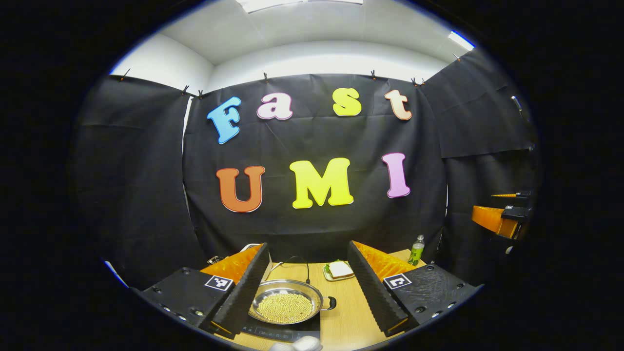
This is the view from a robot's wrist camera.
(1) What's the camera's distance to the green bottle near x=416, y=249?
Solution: 511 millimeters
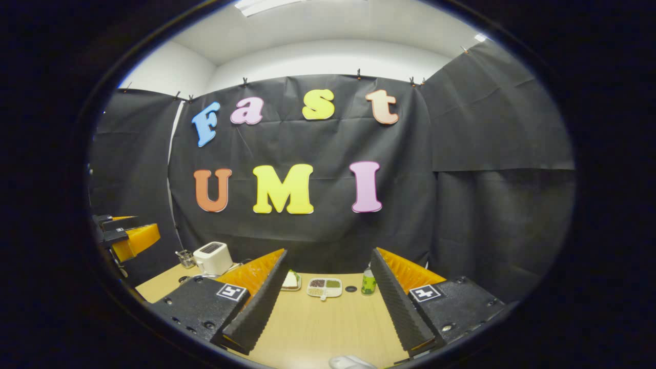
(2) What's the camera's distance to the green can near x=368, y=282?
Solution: 540 millimeters
